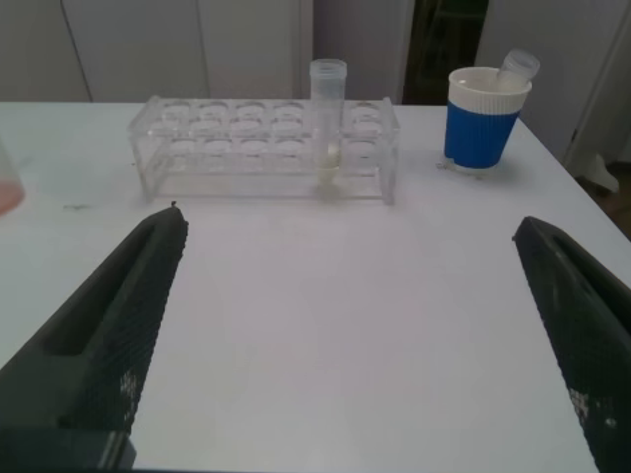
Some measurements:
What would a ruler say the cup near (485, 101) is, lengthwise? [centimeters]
11.0 centimetres.

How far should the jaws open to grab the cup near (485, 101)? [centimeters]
6.5 centimetres.

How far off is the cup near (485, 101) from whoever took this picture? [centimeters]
40.2 centimetres.

